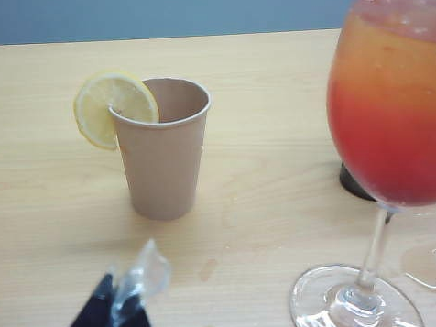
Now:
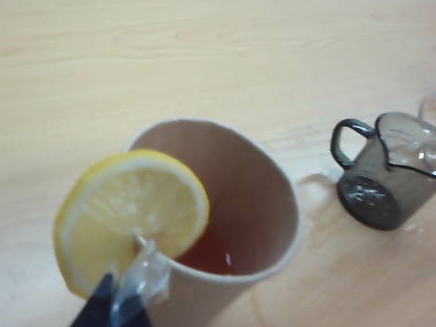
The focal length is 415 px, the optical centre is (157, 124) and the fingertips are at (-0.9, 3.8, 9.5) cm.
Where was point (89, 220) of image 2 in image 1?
[90, 98]
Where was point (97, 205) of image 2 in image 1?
[94, 91]
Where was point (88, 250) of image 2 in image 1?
[88, 112]
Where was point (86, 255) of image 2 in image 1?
[89, 115]
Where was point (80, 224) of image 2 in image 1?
[85, 99]
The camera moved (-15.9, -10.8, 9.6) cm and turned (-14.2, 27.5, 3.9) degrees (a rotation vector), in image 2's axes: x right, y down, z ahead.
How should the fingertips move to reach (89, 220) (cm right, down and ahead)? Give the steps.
Same point in image 1: (90, 98)
Lens distortion: small
Corrected for the turn = (90, 98) rotated by (14.2, -27.5, -3.9) degrees = (-171, -17)
Shift in x = -171 - 89 = -260 px
Pixels from centre = -171 - 157 = -328 px
Depth = (focal length * move right - pixels from centre * move ahead) / shift = (415 * (-15.9) - (-328) * 9.6) / (-260) = (-6598.5 - (-3148.8)) / (-260) = -3449.7 / (-260) = 13.3 cm
Right of the camera = (x - centre x) * depth / focal length = (89 - 157) * 13.3 / 415 = -2.2 cm
Down from the camera = (y - centre y) * depth / focal length = (220 - 124) * 13.3 / 415 = 3.1 cm
Offset = (right, down, depth) - fingertips = (-2.2, 3.1, 13.3) - (-0.9, 3.8, 9.5) = (-1.3, -0.7, 3.8) cm
Between the fingers? no
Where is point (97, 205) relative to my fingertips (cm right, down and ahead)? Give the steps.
Same point in image 1: (94, 91)
Lens distortion: small
Corrected for the turn = (94, 91) rotated by (14.2, -27.5, -3.9) degrees = (-166, -26)
Shift in x = -166 - 97 = -263 px
Pixels from centre = -166 - 157 = -323 px
Depth = (focal length * move right - pixels from centre * move ahead) / shift = (415 * (-15.9) - (-323) * 9.6) / (-263) = (-6598.5 - (-3100.8)) / (-263) = -3497.7 / (-263) = 13.3 cm
Right of the camera = (x - centre x) * depth / focal length = (97 - 157) * 13.3 / 415 = -1.9 cm
Down from the camera = (y - centre y) * depth / focal length = (205 - 124) * 13.3 / 415 = 2.6 cm
Offset = (right, down, depth) - fingertips = (-1.9, 2.6, 13.3) - (-0.9, 3.8, 9.5) = (-1.0, -1.2, 3.8) cm
Between the fingers? no
